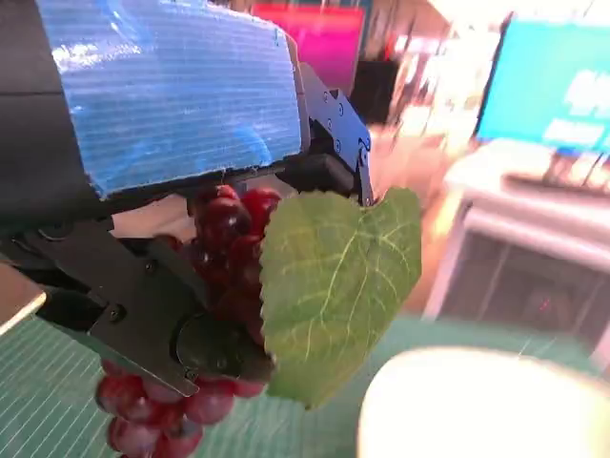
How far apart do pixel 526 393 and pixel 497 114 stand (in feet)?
3.369

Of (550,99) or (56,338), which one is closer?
(56,338)

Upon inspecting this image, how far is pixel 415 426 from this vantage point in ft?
0.907

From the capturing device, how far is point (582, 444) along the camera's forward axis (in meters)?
0.282

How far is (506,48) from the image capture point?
1.052 meters

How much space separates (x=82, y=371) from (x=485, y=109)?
1.198 metres

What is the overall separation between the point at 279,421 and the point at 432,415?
0.118 m

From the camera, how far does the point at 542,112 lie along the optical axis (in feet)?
3.501

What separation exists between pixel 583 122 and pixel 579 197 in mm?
221

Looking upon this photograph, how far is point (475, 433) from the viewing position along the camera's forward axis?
0.291m

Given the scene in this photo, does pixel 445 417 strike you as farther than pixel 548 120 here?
No

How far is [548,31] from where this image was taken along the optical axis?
39.64 inches

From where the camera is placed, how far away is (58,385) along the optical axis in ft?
0.913

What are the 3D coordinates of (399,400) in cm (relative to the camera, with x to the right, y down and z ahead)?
(7.0, 12.3, 27.2)

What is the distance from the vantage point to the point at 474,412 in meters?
0.298

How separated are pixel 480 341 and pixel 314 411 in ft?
0.692

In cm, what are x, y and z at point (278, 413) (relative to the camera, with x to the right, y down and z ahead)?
(-2.0, 14.4, 29.4)

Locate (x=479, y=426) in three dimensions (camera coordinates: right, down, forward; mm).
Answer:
(140, 155, 294)

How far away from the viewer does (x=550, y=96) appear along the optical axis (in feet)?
3.444

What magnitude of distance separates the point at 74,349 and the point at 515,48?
124.1 centimetres

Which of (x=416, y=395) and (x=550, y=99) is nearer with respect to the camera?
(x=416, y=395)
